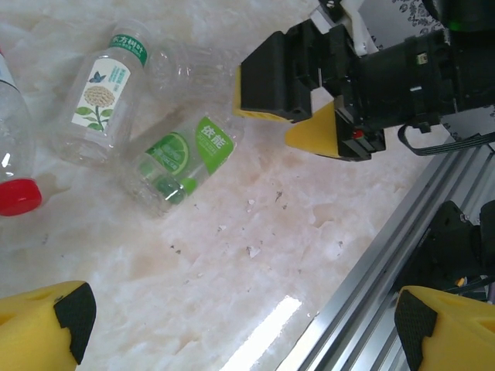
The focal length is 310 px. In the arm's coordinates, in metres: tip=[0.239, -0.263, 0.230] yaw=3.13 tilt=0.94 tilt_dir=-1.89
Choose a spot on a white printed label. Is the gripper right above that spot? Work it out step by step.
White printed label: pixel (109, 76)
Going straight down, the gripper lands at: (151, 314)
Offset right in the picture ≈ -0.072 m
Offset up in the picture ≈ 0.197 m
Picture right, in the arm's axes = (cos(yaw), sin(yaw)) = (cos(3.13), sin(3.13)) = (-1.000, 0.012)
Picture up, in the arm's axes = (-sin(yaw), cos(yaw)) = (-0.012, -1.000)
Move = offset right · picture right + offset up · picture up = -0.072 · (-1.000, 0.012) + 0.197 · (-0.012, -1.000) = (0.070, -0.198) m
Goal = tip + move = (0.239, -0.263) + (0.070, -0.198) = (0.309, -0.461) m
Distance to move = √(0.070² + (-0.198)²) = 0.210 m
Lined up (within 0.02 m)? 0.210 ≥ 0.02, so no
